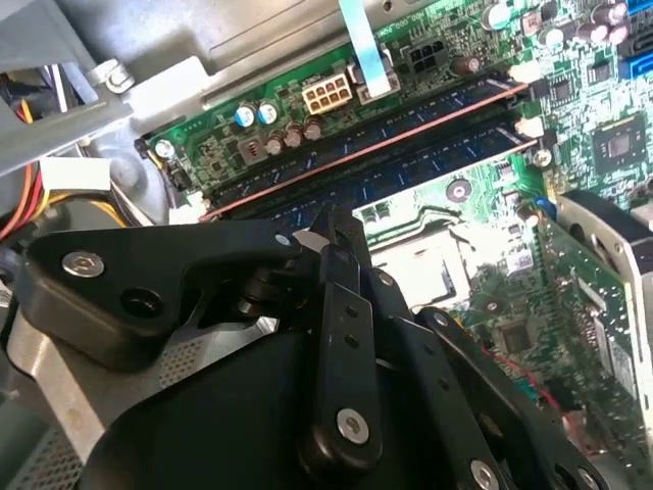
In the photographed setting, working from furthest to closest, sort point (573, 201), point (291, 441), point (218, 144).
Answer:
1. point (218, 144)
2. point (573, 201)
3. point (291, 441)

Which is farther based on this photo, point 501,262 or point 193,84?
point 501,262

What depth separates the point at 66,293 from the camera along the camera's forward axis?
6.2 cm

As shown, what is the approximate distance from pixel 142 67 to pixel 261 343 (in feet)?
0.529

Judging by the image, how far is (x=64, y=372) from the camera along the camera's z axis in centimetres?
6.2

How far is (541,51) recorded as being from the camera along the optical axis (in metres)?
0.163

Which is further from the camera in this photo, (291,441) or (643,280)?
(643,280)

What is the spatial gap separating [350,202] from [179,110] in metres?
0.090

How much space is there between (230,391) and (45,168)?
0.149m

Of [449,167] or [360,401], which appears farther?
[449,167]

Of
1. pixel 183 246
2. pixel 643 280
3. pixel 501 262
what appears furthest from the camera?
pixel 501 262

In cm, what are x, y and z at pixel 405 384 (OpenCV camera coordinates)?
(1.7, 2.9, 8.3)

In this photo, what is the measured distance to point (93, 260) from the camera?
70 mm

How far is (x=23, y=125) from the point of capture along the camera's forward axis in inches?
4.95

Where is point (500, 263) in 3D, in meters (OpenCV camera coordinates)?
(0.093, 0.010, 0.214)

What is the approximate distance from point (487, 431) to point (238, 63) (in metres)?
0.168

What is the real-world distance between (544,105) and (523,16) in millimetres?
38

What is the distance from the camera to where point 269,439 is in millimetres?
61

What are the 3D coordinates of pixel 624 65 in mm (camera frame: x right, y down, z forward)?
(122, -73, 163)

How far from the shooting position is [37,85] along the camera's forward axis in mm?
162

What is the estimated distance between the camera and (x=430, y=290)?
8.56 inches

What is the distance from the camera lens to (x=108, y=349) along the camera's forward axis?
0.064m

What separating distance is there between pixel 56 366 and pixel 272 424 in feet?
0.116
